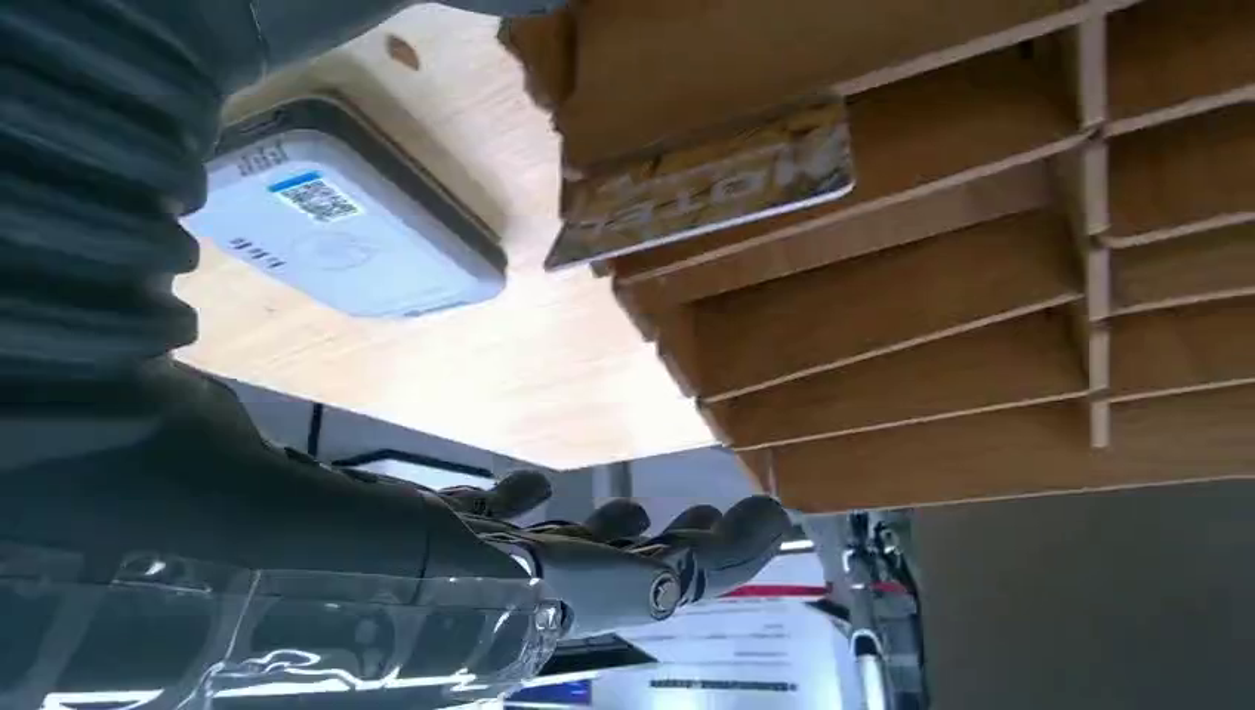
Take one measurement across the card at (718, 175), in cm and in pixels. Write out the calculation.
Actual size ≈ 5.6 cm
Opposite edges: (563, 216), (851, 141)
Size in the image = √((851 - 563)² + (216 - 141)²) = 298 px
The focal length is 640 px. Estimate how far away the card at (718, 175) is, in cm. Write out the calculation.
Depth = focal length × actual size / size in the image = 640 × 5.6 / 298 = 12.0 cm
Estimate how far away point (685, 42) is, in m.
0.138
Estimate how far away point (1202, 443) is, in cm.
17.3
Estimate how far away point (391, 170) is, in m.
0.237
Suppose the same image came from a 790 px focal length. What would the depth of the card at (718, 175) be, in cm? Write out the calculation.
Depth = focal length × actual size / size in the image = 790 × 5.6 / 298 = 14.8 cm
